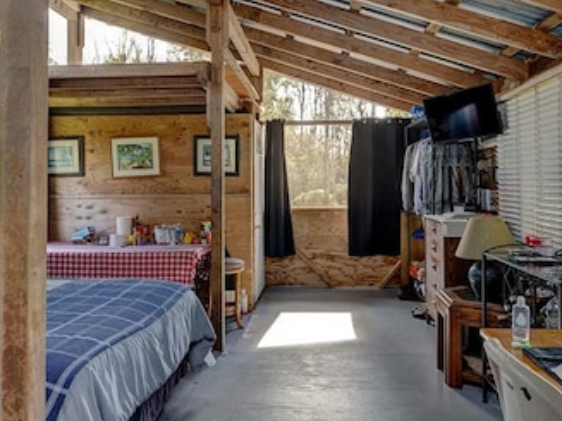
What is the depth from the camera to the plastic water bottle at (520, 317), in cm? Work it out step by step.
Edge pixels: (520, 295), (520, 347)
Actual size across the line of sight ~ 21.9 cm
Apparent size = 347 - 295 = 52 px
Focal length ~ 540 px
Depth = focal length * actual size / apparent size = 540 * 21.9 / 52 = 227.4 cm
